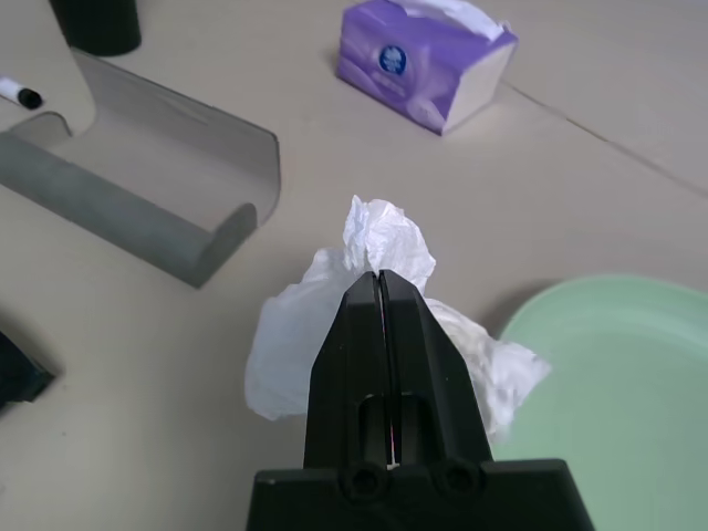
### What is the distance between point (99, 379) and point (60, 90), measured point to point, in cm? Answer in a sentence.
distance from point (99, 379) to point (60, 90) is roughly 26.1 cm

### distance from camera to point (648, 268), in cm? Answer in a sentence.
The distance between the lens and point (648, 268) is 29.8 cm.

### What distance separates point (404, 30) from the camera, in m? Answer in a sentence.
Point (404, 30) sits 0.344 m from the camera.

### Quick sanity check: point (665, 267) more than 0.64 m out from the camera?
Nope

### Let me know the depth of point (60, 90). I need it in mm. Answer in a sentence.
Looking through the camera, point (60, 90) is about 338 mm away.

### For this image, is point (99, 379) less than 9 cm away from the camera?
Nope

